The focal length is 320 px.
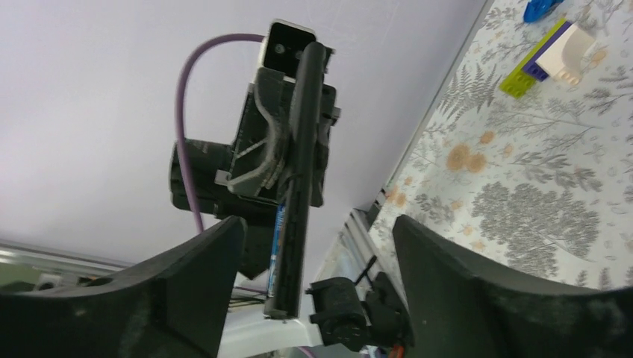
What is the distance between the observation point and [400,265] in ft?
0.457

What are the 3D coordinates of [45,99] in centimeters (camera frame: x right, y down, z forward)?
(-47.6, -14.4, 55.3)

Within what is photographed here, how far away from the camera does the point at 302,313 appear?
444 mm

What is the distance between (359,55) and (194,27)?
30.0 cm

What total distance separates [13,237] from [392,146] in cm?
81.0

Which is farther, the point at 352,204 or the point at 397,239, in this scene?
the point at 352,204

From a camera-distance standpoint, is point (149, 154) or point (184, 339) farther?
point (149, 154)

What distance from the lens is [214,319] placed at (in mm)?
111

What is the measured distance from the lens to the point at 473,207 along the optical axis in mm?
440

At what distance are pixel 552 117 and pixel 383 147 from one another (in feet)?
1.199

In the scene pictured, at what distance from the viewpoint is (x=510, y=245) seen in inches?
14.75

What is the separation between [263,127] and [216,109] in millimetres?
423

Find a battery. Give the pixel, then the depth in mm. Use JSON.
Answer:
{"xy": [278, 230], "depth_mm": 152}

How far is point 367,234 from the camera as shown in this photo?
67.5 centimetres

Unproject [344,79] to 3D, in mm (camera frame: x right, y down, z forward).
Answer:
(49, -203, 635)

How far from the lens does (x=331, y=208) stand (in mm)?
762

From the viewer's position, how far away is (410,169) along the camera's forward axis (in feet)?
1.986

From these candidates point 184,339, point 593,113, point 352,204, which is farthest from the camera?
point 352,204
